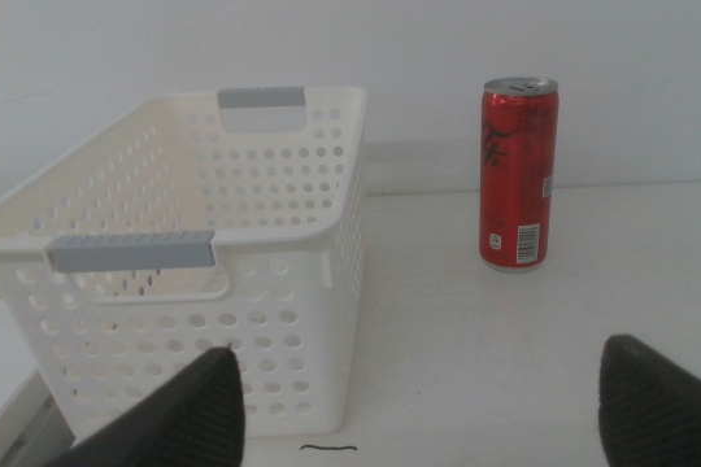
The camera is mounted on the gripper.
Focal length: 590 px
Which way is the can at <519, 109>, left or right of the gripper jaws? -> With respect to the fingers, the can at <519, 109> is located on the right.
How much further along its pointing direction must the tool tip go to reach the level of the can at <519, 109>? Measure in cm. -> Moving straight along its axis, the tool tip reaches the level of the can at <519, 109> after 30.3 cm.
